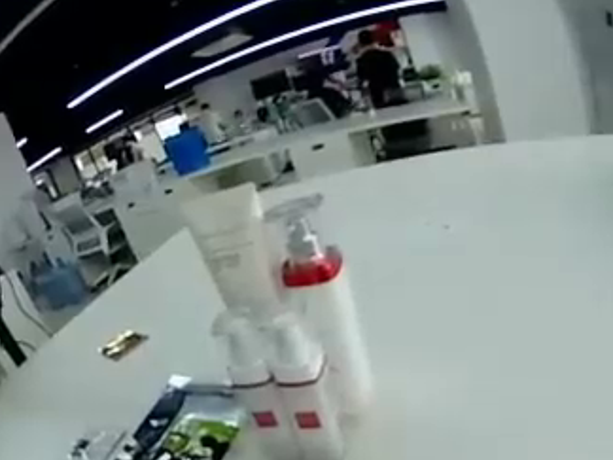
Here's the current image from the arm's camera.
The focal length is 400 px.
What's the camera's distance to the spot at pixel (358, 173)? 111 cm
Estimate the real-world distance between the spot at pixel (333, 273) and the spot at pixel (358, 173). 89 cm
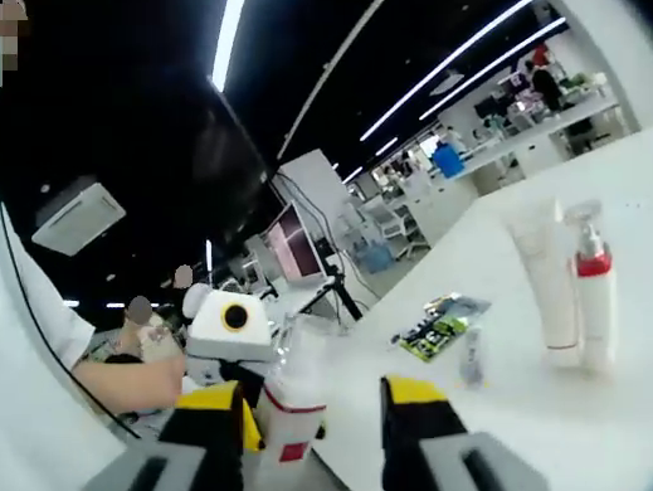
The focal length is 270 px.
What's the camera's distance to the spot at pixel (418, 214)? 302 cm
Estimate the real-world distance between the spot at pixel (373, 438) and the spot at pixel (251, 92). 323 cm
